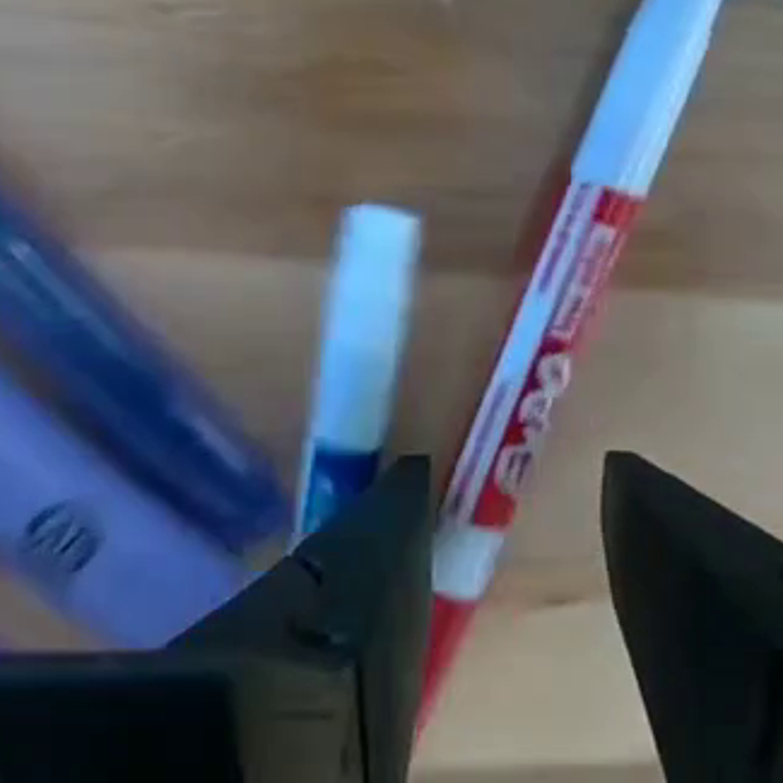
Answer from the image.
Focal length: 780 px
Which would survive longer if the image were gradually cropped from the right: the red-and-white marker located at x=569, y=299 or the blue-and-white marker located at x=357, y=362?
the blue-and-white marker

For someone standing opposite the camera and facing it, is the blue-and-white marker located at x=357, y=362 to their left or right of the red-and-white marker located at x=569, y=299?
right

